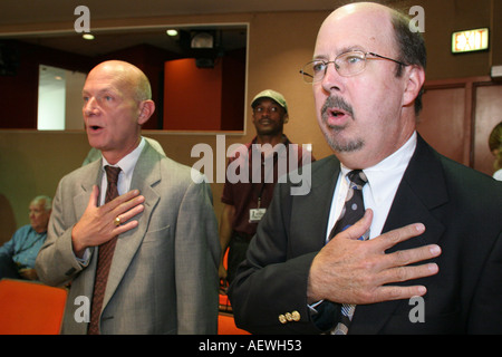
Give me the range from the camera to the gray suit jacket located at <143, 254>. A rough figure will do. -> 137 cm.
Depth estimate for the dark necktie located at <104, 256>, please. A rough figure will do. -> 140 cm.
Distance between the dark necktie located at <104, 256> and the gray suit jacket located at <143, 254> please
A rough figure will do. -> 11 cm.
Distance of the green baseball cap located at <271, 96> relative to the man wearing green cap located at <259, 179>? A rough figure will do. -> 42 cm.
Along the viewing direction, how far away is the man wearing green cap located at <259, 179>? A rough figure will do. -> 239 cm.
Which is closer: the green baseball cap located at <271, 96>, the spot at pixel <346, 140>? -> The spot at pixel <346, 140>.
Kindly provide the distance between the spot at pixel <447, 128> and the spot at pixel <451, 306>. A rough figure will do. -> 281 cm.
